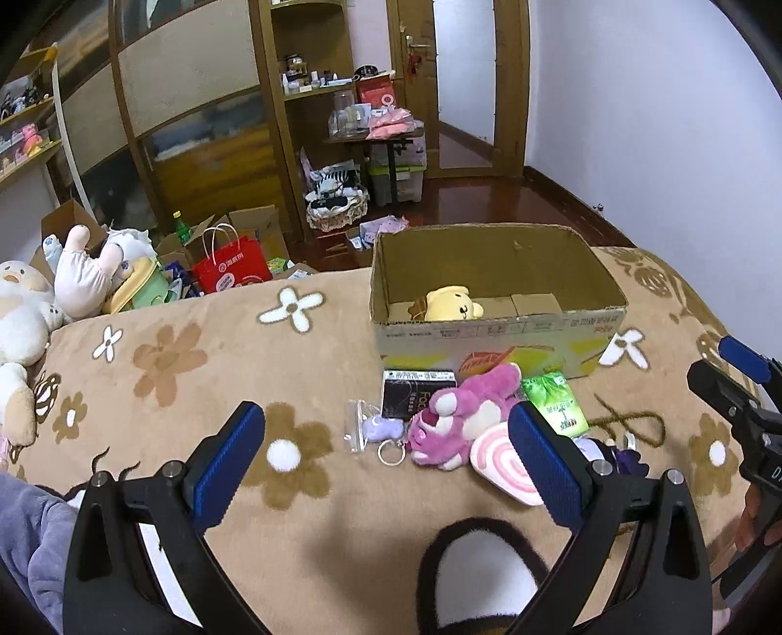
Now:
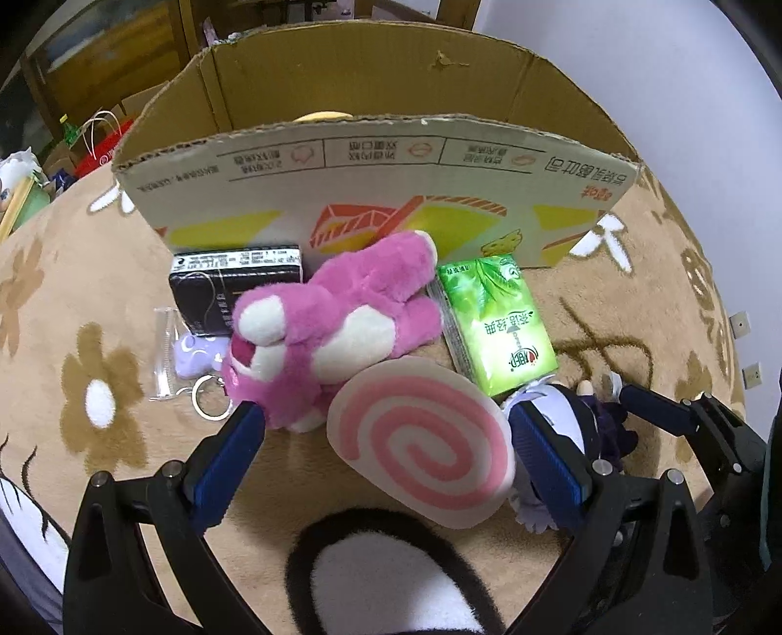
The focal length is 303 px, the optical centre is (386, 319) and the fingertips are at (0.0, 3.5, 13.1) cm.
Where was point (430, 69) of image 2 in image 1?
[509, 252]
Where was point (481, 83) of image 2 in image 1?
[540, 256]
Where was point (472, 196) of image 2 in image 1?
[537, 344]
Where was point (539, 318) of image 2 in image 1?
[577, 404]
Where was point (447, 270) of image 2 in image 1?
[526, 382]
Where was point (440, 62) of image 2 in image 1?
[515, 248]
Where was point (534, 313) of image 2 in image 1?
[574, 401]
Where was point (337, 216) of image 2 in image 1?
[475, 357]
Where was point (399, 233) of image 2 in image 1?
[502, 364]
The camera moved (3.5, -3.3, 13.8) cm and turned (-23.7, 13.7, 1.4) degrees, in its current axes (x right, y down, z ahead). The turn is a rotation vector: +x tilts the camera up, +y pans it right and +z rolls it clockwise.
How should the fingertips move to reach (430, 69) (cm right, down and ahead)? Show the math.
In image 1: (509, 252)
Lens distortion: too large to triangulate
Depth: about 16.6 cm
Right of the camera: about 3.2 cm
Down from the camera: about -18.6 cm
From the fingertips = (right, down, depth) - fingertips = (3.2, -18.6, 16.6) - (0.0, 3.5, 13.1) = (3.2, -22.1, 3.5) cm
Between the fingers? no
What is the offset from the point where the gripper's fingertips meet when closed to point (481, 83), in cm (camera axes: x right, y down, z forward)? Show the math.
In image 1: (540, 256)
Lens distortion: too large to triangulate
Depth: about 17.6 cm
Right of the camera: about 7.5 cm
Down from the camera: about -18.7 cm
From the fingertips = (right, down, depth) - fingertips = (7.5, -18.7, 17.6) - (0.0, 3.5, 13.1) = (7.5, -22.2, 4.5) cm
Between the fingers? no
